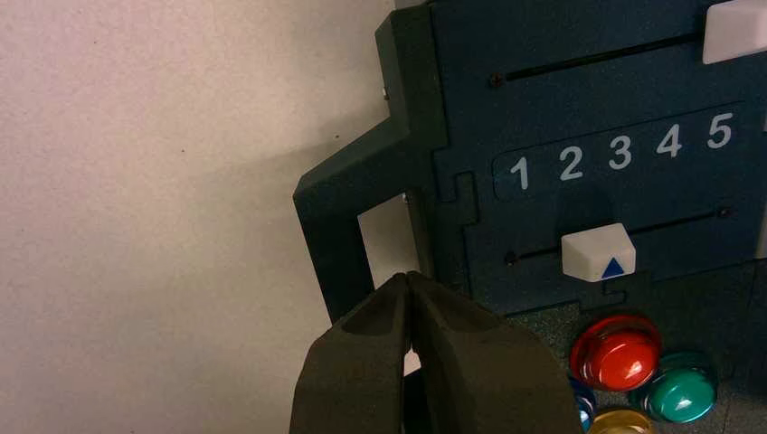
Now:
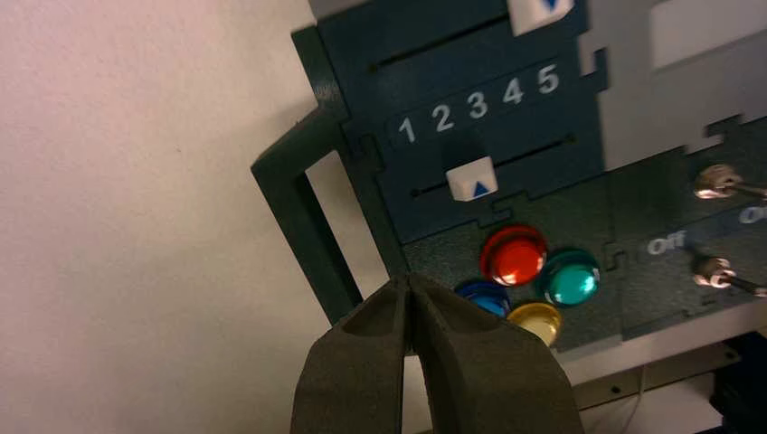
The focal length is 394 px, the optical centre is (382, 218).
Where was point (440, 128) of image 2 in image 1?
[564, 177]
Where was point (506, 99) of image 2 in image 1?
[660, 149]
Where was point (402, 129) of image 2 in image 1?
[515, 171]
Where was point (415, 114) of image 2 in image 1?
[537, 153]
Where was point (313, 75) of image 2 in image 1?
[407, 77]
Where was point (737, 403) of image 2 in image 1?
out of view
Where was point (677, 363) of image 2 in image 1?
out of view
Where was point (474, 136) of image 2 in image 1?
[606, 194]
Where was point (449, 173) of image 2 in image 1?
[566, 238]
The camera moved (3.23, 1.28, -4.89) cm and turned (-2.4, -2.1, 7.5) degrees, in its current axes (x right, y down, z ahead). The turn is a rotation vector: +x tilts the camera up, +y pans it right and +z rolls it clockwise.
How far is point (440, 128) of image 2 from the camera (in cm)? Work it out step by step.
Match in image 1: (564, 177)
Lens distortion: small
With the camera's turn undone = (564, 177) rotated by (2.4, 2.1, -7.5) degrees = (575, 134)
Shift in x = 575 − 440 = 135 px
Pixels from centre = 575 − 382 = 193 px
Depth = (focal length × move right − pixels from centre × move ahead) ÷ shift = (394 × 3.23 − 193 × (-4.89)) ÷ 135 = (1272.62 − (-943.77)) ÷ 135 = 2216.39 ÷ 135 = 16.4 cm
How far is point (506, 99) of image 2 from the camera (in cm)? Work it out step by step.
Match in image 1: (660, 149)
Lens distortion: small
With the camera's turn undone = (660, 149) rotated by (2.4, 2.1, -7.5) degrees = (672, 92)
Shift in x = 672 − 506 = 166 px
Pixels from centre = 672 − 382 = 290 px
Depth = (focal length × move right − pixels from centre × move ahead) ÷ shift = (394 × 3.23 − 290 × (-4.89)) ÷ 166 = (1272.62 − (-1418.1)) ÷ 166 = 2690.72 ÷ 166 = 16.2 cm
